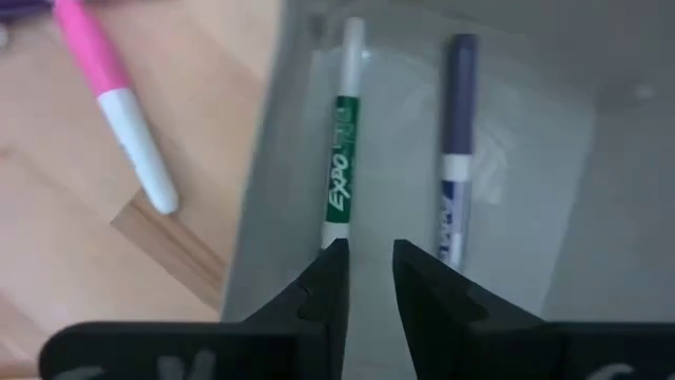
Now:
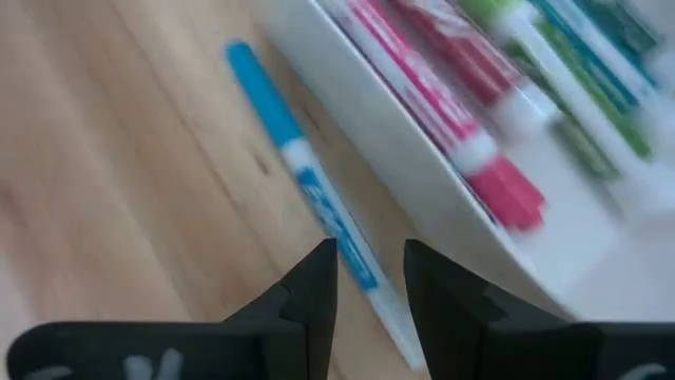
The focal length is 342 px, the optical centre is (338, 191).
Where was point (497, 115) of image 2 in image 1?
out of view
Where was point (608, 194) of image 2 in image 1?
out of view
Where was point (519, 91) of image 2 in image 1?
out of view
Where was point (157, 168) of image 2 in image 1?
out of view
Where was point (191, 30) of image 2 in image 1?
out of view
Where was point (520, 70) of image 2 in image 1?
out of view
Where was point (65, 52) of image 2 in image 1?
out of view
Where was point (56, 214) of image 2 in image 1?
out of view
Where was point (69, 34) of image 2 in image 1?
out of view
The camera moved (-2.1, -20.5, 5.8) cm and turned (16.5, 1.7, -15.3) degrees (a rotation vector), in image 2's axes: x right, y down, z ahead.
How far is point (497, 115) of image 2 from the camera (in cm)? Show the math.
In image 1: out of view, so can't triangulate
Depth by eye ≈ 13.1 cm
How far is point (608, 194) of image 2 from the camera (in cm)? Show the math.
In image 1: out of view, so can't triangulate
Depth by eye ≈ 13.5 cm
